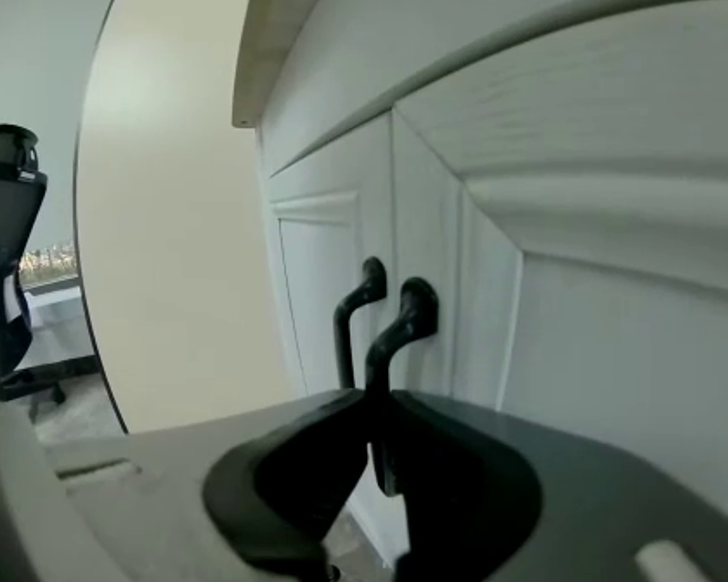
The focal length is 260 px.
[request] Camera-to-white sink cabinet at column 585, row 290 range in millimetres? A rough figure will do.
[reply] 43 millimeters.
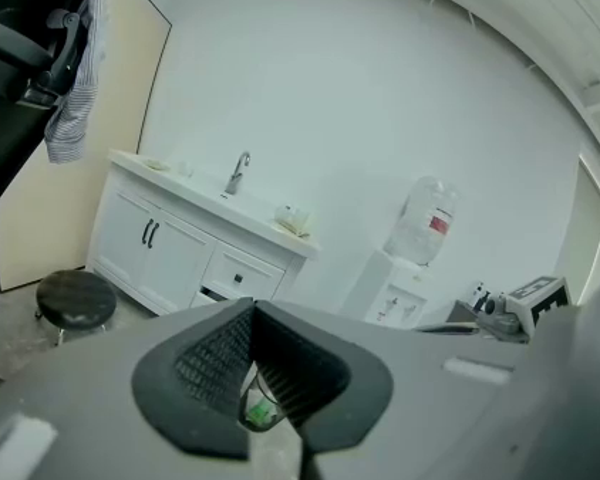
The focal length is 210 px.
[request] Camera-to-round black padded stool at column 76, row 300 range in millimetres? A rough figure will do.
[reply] 559 millimeters.
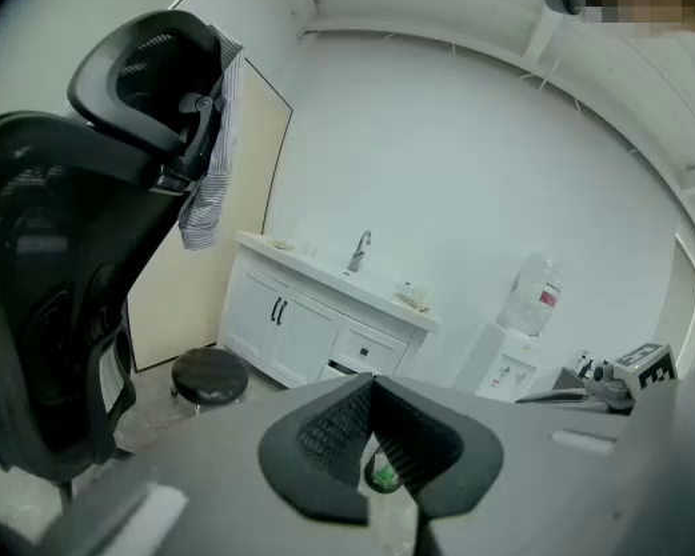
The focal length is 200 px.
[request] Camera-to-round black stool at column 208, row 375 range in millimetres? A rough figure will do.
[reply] 730 millimeters.
